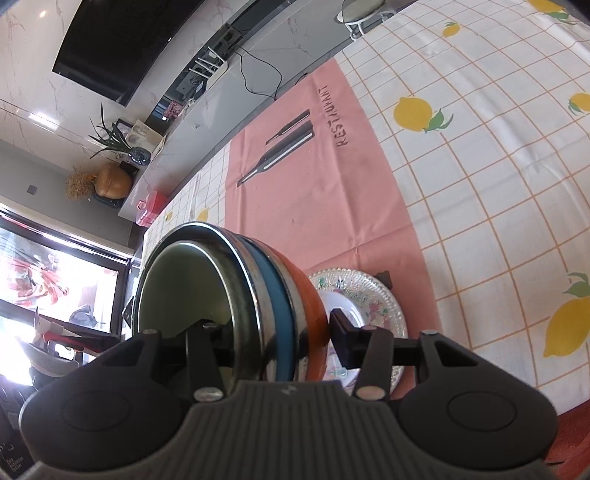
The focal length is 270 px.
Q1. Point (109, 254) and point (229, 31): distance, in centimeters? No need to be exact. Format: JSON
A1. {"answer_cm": 218}

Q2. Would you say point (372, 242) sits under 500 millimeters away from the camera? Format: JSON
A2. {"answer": true}

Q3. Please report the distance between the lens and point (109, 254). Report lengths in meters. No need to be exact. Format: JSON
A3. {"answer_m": 2.24}

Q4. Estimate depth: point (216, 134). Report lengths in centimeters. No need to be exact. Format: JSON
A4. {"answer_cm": 160}

